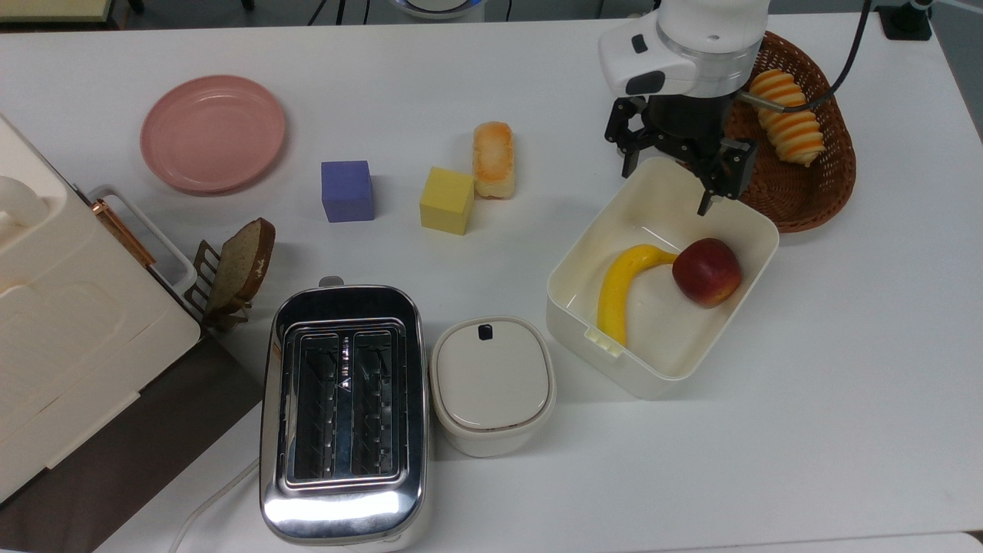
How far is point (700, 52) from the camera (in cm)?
54.5
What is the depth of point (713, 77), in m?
0.56
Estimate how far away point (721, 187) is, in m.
0.68
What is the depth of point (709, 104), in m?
0.59
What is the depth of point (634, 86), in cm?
57.4
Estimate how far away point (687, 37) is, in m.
0.54
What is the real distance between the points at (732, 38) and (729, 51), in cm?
1.2
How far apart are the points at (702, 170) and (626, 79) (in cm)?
15.1
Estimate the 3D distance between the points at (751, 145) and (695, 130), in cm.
6.4
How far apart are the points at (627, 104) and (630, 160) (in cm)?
7.4
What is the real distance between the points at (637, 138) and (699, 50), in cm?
16.1
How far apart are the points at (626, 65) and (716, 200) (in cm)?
20.2
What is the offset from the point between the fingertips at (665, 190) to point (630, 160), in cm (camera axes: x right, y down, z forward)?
-4.1, -3.0, -1.2
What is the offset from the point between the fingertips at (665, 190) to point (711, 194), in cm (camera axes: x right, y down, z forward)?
3.5, 1.1, -4.7
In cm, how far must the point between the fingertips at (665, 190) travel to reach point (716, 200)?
6.4
